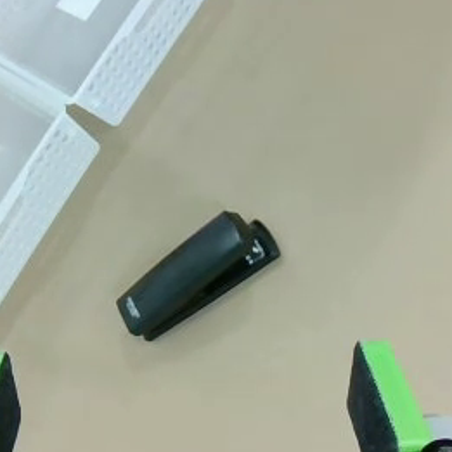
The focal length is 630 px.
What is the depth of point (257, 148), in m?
0.479
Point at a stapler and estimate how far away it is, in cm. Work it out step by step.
Position in the image: (198, 276)
Edge pixels: (123, 320), (264, 225)
Apparent size = √((264 − 123)² + (320 − 225)²) = 170 px
Physical size ≈ 12.1 cm
Distance from the camera = focal length × physical size / apparent size = 630 × 12.1 / 170 = 44.8 cm
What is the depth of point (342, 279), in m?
0.418
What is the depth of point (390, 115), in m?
0.440
